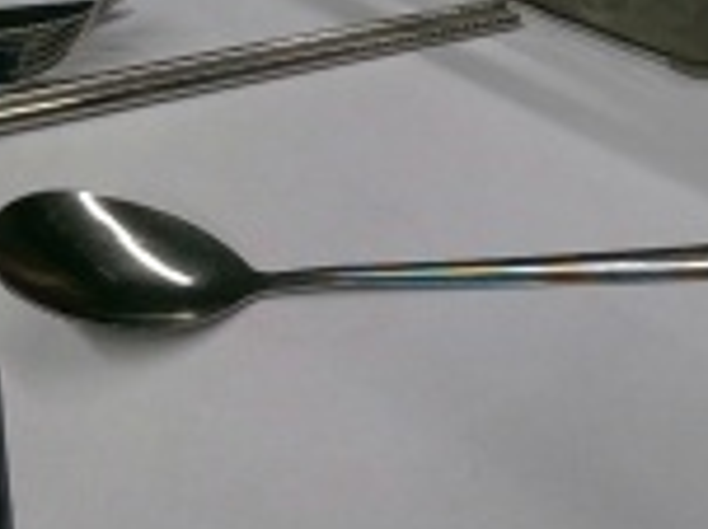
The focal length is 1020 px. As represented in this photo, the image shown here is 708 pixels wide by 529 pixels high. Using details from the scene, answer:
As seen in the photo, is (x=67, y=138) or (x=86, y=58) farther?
(x=86, y=58)

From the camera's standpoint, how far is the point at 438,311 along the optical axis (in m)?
0.190

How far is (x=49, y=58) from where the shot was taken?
27.8 centimetres

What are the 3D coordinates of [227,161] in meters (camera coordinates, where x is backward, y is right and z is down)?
(-0.235, -0.028, -0.023)

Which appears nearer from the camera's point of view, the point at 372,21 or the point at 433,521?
the point at 433,521

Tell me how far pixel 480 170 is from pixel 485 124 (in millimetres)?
16

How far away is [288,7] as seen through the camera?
0.916 ft

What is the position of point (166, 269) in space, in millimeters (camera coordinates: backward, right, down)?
(-198, -36, 1)

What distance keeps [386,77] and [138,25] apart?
80mm

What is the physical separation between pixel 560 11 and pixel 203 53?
0.091 m

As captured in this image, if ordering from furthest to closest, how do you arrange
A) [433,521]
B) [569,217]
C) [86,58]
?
[86,58] → [569,217] → [433,521]

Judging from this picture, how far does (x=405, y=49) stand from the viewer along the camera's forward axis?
25.4cm

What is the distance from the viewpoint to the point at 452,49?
0.250 meters

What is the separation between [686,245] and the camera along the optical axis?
18.9 cm

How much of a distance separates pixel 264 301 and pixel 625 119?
87 millimetres

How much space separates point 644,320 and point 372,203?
6.4 centimetres

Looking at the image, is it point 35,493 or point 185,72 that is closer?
point 35,493

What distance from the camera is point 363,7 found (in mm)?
272

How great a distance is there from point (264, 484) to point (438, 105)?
0.105 m

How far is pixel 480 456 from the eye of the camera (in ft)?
0.541

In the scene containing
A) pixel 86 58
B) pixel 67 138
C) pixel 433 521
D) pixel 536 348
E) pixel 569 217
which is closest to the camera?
pixel 433 521

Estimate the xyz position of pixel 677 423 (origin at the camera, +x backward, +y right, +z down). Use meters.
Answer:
(-0.162, 0.053, 0.026)

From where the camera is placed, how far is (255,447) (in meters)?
0.175
